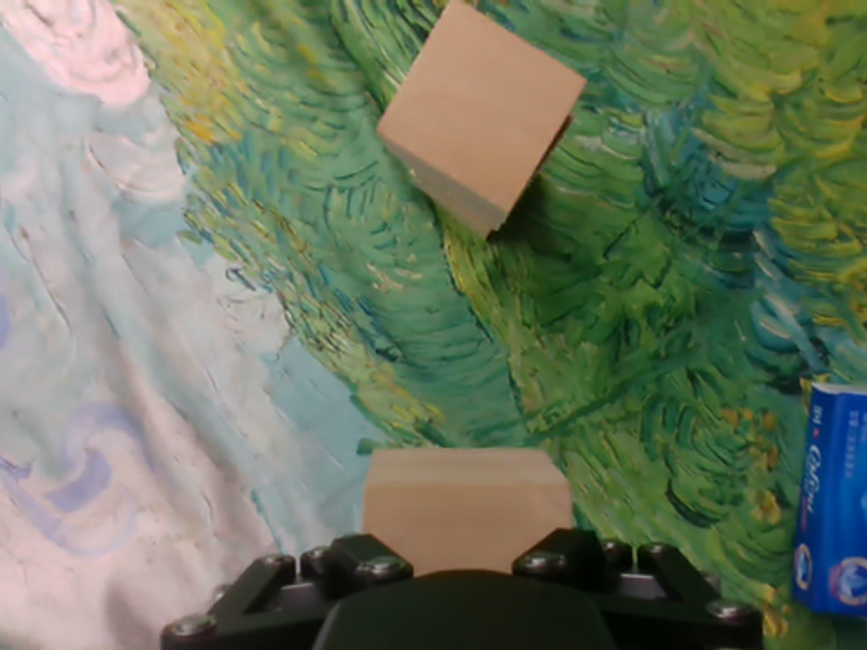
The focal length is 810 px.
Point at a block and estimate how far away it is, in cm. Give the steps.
Location: (477, 116)
Endpoints: (406, 76), (540, 162)
Span in the image = sqrt((540 - 406)**2 + (162 - 76)**2) = 159 px
True span ~ 6.0 cm
Distance from the camera = focal length * true span / span in the image = 810 * 6.0 / 159 = 30.6 cm
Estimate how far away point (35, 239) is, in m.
0.54
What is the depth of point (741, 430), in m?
0.55
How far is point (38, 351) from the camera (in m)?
0.54
